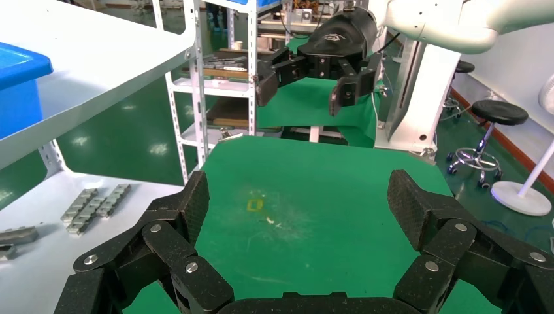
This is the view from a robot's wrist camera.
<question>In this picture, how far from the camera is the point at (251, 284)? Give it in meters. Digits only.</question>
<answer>0.416</answer>
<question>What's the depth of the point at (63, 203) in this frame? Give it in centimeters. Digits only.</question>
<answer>65.1</answer>
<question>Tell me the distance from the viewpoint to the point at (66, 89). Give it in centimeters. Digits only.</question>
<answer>35.4</answer>
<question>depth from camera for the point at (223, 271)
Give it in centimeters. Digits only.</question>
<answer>43.2</answer>
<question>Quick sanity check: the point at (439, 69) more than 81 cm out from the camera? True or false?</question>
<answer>True.</answer>
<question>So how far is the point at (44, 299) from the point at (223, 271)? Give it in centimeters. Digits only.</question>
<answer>31.1</answer>
